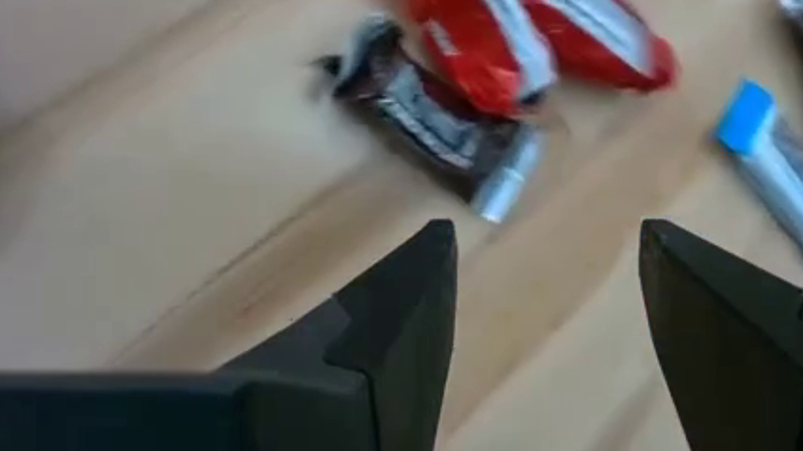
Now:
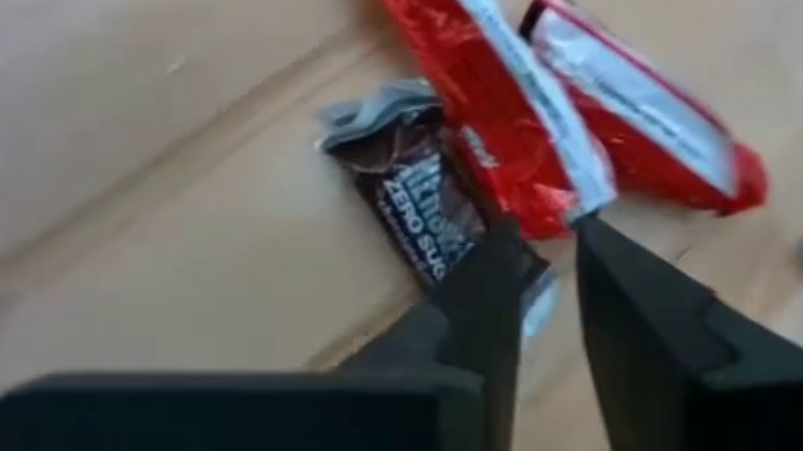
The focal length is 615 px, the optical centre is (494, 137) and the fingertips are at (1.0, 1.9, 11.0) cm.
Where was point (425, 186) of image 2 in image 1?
[412, 93]
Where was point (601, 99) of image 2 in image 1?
out of view
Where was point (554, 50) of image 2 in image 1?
out of view
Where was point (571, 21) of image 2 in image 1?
out of view
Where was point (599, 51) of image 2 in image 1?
out of view
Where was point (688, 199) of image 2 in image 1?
[614, 80]
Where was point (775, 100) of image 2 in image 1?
[694, 9]
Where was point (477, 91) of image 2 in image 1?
out of view
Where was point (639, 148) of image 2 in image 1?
[573, 36]
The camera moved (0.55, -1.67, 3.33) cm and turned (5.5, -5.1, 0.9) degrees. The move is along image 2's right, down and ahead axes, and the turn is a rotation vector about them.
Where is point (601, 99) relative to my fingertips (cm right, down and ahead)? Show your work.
Match in image 1: out of view, so can't triangulate
Depth by eye ≈ 15.4 cm
Right of the camera = (x - centre x) · depth / focal length = (601 - 494) · 15.4 / 615 = 2.7 cm
Down from the camera = (y - centre y) · depth / focal length = (99 - 137) · 15.4 / 615 = -1.0 cm
Offset = (right, down, depth) - fingertips = (2.7, -1.0, 15.4) - (1.0, 1.9, 11.0) = (1.7, -2.9, 4.4) cm
Between the fingers? no
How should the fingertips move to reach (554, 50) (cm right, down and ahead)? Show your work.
Match in image 1: out of view, so can't triangulate
Depth by eye ≈ 15.3 cm
Right of the camera = (x - centre x) · depth / focal length = (554 - 494) · 15.3 / 615 = 1.5 cm
Down from the camera = (y - centre y) · depth / focal length = (50 - 137) · 15.3 / 615 = -2.2 cm
Offset = (right, down, depth) - fingertips = (1.5, -2.2, 15.3) - (1.0, 1.9, 11.0) = (0.5, -4.1, 4.3) cm
Between the fingers? no
